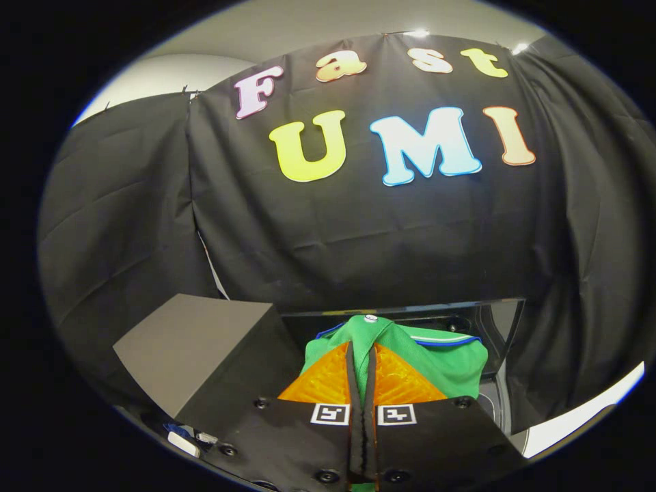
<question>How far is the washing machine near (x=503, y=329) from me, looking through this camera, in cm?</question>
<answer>23.4 cm</answer>
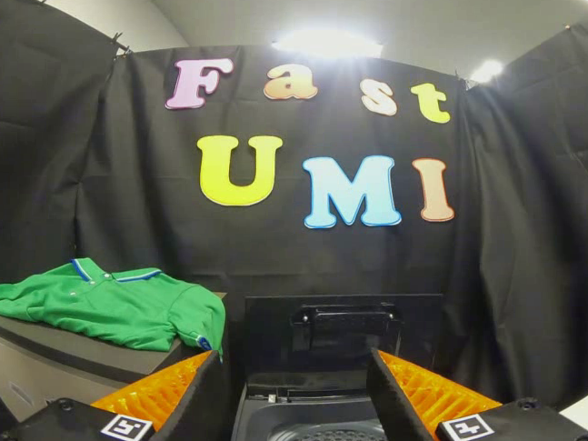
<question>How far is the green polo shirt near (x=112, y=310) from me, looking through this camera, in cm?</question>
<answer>29.3 cm</answer>
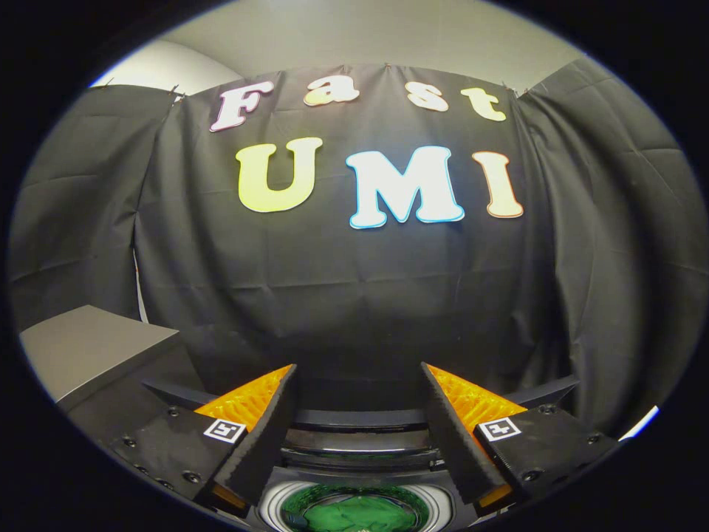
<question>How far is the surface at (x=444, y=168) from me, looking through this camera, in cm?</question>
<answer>69.6 cm</answer>
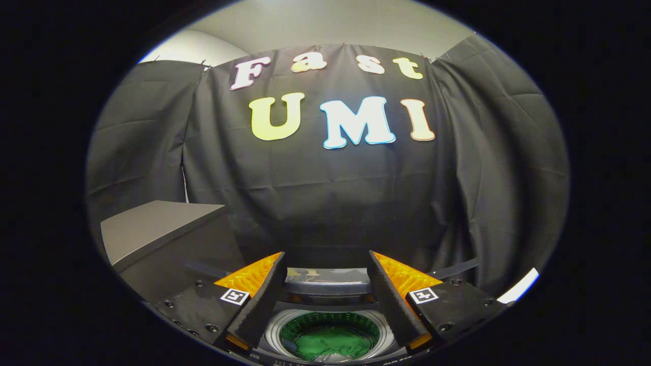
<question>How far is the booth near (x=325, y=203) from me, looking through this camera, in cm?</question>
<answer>80.8 cm</answer>
